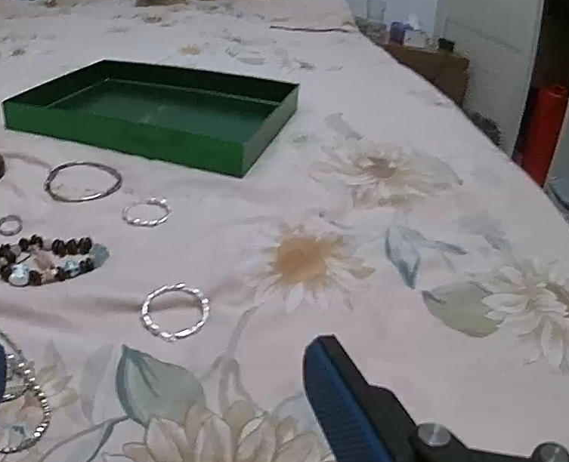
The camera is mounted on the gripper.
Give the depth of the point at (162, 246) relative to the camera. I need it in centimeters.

That's 32.4cm.

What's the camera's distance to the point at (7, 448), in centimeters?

17.6cm or so.

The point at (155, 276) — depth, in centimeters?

It's about 29.7cm away.

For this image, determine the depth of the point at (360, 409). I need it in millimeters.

The depth is 90mm.

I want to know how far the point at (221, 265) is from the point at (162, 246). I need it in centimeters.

The distance is about 4.7cm.

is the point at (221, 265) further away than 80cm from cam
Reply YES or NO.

NO.

